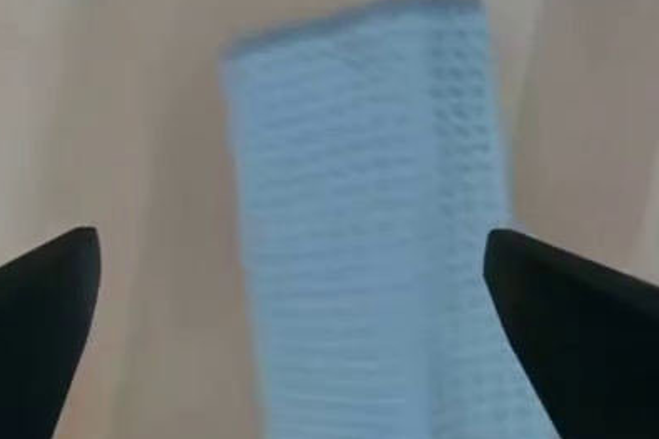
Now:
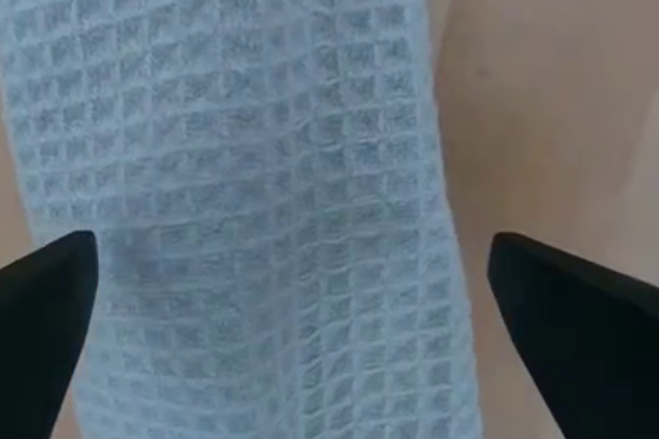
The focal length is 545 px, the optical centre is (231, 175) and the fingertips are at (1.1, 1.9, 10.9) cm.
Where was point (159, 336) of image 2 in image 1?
[343, 344]
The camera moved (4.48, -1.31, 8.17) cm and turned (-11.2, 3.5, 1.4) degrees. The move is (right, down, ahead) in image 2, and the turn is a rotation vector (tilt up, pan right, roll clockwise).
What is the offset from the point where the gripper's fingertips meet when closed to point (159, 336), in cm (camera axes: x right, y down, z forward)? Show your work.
In image 1: (343, 344)
Lens distortion: small
Without the rotation = (343, 344) rotated by (11.2, -3.5, -1.4) degrees = (308, 229)
Shift in x = 308 − 159 = 149 px
Pixels from centre = 308 − 231 = 77 px
Depth = (focal length × move right − pixels from centre × move ahead) ÷ shift = (545 × 4.48 − 77 × 8.17) ÷ 149 = (2441.6 − 629.09) ÷ 149 = 1812.51 ÷ 149 = 12.2 cm
Right of the camera = (x − centre x) × depth ÷ focal length = (159 − 231) × 12.2 ÷ 545 = -1.6 cm
Down from the camera = (y − centre y) × depth ÷ focal length = (336 − 175) × 12.2 ÷ 545 = 3.6 cm
Offset = (right, down, depth) − fingertips = (-1.6, 3.6, 12.2) − (1.1, 1.9, 10.9) = (-2.7, 1.7, 1.3) cm
Is that point where the fingertips would close? no
